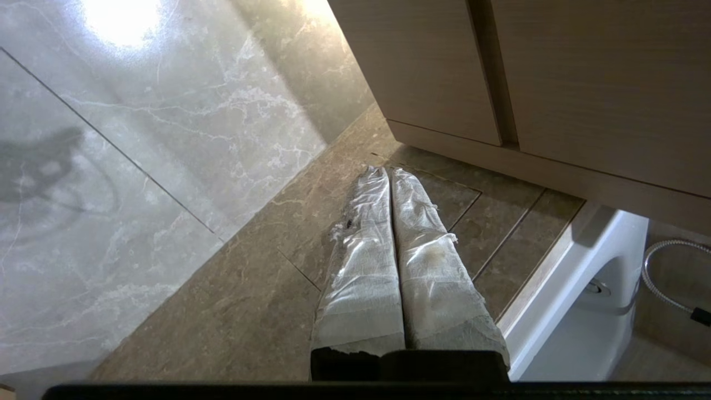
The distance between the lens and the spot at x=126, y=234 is 709 millimetres.
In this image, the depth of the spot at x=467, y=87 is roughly 496 millimetres.
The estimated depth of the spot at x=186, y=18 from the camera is 653 millimetres.
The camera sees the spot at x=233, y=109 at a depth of 755 millimetres.
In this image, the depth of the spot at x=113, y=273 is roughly 719 millimetres.
